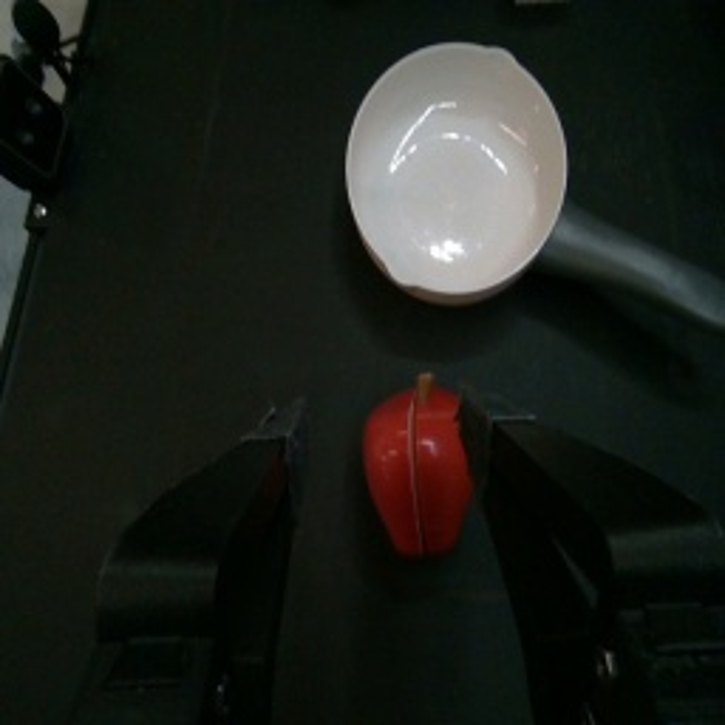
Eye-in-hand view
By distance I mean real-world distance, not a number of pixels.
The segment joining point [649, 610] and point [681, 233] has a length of 25.3 cm.
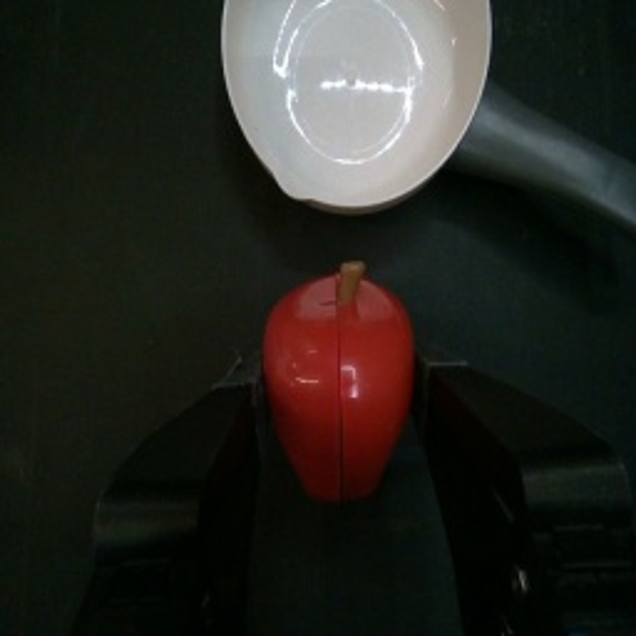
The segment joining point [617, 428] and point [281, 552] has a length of 15.5 cm.
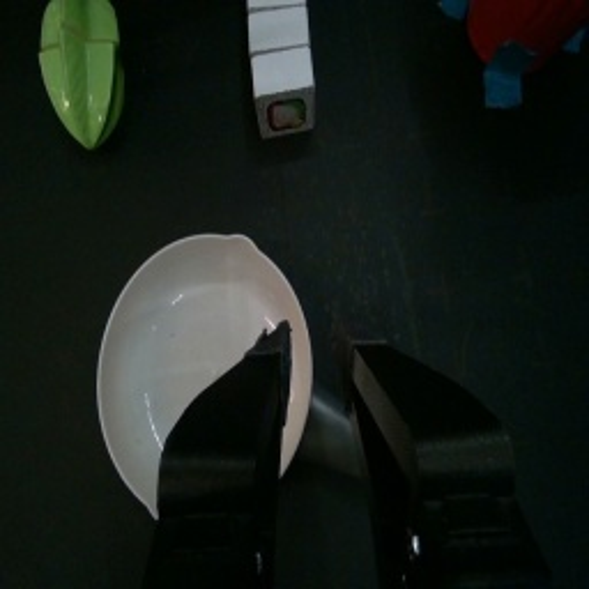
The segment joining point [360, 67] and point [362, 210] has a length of 8.5 cm.
